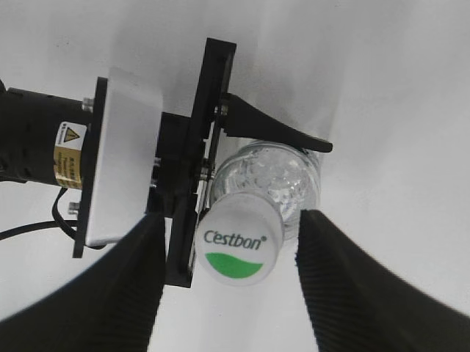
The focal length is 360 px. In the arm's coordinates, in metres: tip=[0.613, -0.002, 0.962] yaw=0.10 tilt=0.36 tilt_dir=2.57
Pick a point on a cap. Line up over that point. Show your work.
Cap: at (239, 247)
Spot straight below the gripper: (239, 229)
Error right in the image ≈ 0.000 m
Error up in the image ≈ -0.007 m
Image right, in the arm's axes = (cos(yaw), sin(yaw)) = (cos(0.10), sin(0.10)) = (0.995, 0.100)
Image up, in the arm's axes = (-sin(yaw), cos(yaw)) = (-0.100, 0.995)
Move = error right × image right + error up × image up = 0.000 × (0.995, 0.100) + (-0.007) × (-0.100, 0.995) = (0.001, -0.007) m
Target = tip + move = (0.613, -0.002) + (0.001, -0.007) = (0.614, -0.009) m
Length of the move = √(0.001² + (-0.007)²) = 0.007 m
Lined up already (within 0.02 m)? 0.007 < 0.02, so yes
